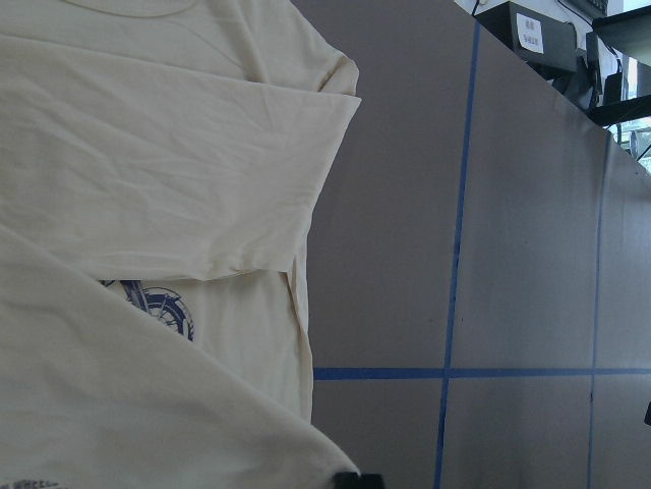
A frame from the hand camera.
Need depth of the point at (202, 221) from the camera.
1) 12.4 in
2) 25.4 in
3) 52.1 in
4) 6.1 in
1)
The point at (178, 58) is how far from the camera?
1) 12.2 in
2) 3.6 in
3) 6.6 in
4) 22.5 in
1)
More than 30 in between the camera and the point at (477, 428)?
1) Yes
2) No
2)
If I'm looking through this camera, how far away is the point at (554, 153)?
1) 10.4 in
2) 26.9 in
3) 16.8 in
2)
